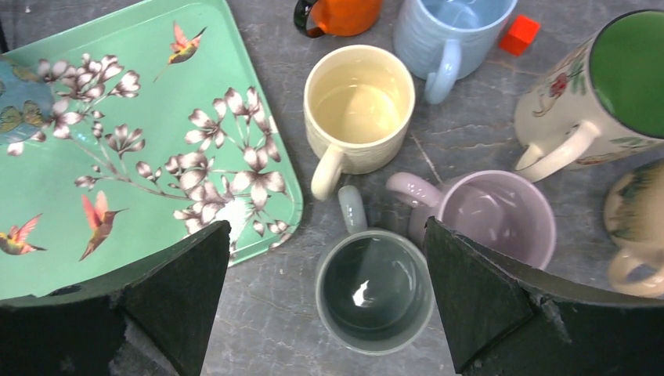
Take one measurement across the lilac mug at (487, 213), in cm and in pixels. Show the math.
True size ≈ 13.2 cm
Endpoints: (395, 196), (555, 226)
Size in pixels = √((555 - 395)² + (226 - 196)²) = 163 px
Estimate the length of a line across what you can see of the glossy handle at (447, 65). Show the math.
True size ≈ 5.8 cm
Endpoints: (429, 103), (459, 42)
Size in pixels = √((459 - 429)² + (103 - 42)²) = 68 px
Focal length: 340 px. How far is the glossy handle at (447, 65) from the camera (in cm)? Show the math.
Depth = focal length · true size / size in pixels = 340 · 5.8 / 68 = 29.0 cm
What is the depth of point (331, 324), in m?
0.255
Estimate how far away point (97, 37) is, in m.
0.380
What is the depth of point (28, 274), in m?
0.343
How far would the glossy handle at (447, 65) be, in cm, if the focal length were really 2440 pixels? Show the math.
Depth = focal length · true size / size in pixels = 2440 · 5.8 / 68 = 208.1 cm
